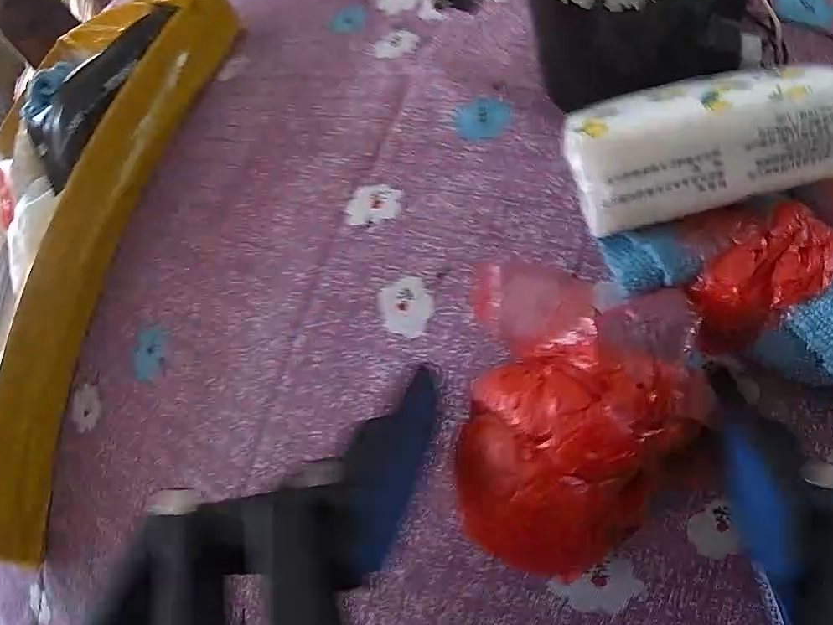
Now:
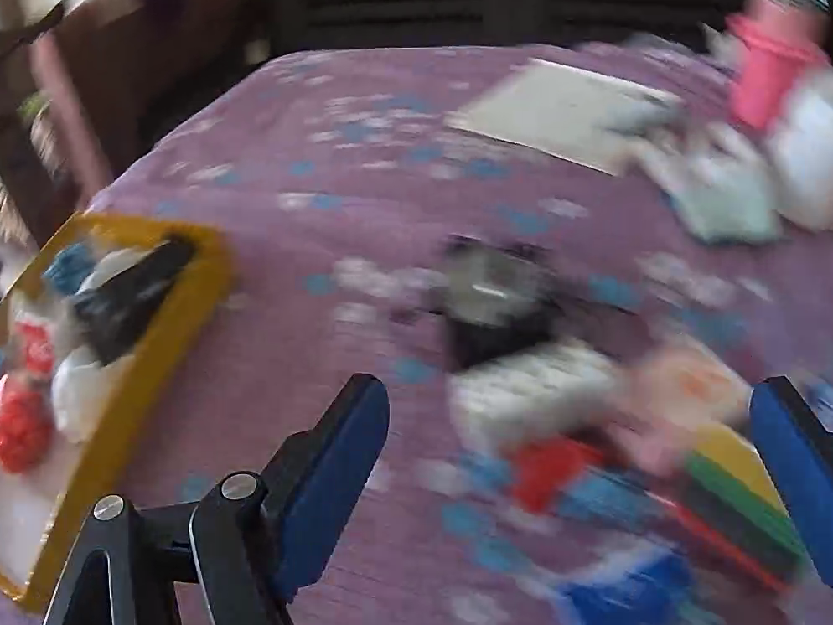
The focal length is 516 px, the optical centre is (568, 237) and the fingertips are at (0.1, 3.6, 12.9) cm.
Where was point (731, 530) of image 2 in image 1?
out of view
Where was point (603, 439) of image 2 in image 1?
out of view
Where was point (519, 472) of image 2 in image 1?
[687, 274]
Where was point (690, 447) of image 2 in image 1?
out of view
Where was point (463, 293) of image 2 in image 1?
out of view
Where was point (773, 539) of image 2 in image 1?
out of view
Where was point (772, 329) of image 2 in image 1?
out of view
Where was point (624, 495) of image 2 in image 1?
out of view
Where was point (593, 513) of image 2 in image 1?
[828, 380]
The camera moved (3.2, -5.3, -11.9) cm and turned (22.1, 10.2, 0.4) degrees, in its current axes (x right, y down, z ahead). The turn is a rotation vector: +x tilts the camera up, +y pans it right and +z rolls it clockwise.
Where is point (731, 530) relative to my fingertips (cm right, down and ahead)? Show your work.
Same point in image 1: out of view, so can't triangulate
Estimated depth ≈ 19.3 cm
Right of the camera ≈ 7.2 cm
Down from the camera ≈ 12.9 cm
From the fingertips = (right, down, depth) - fingertips = (7.2, 12.9, 19.3) - (0.1, 3.6, 12.9) = (7.1, 9.3, 6.4) cm
Would closing now pinch that exact spot? no
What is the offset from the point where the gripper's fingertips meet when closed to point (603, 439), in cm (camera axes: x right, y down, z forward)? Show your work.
Same point in image 1: out of view, so can't triangulate
Estimated depth ≈ 23.3 cm
Right of the camera ≈ 1.7 cm
Down from the camera ≈ 9.6 cm
From the fingertips = (right, down, depth) - fingertips = (1.7, 9.6, 23.3) - (0.1, 3.6, 12.9) = (1.6, 6.0, 10.4) cm
Would closing now pinch that exact spot? no
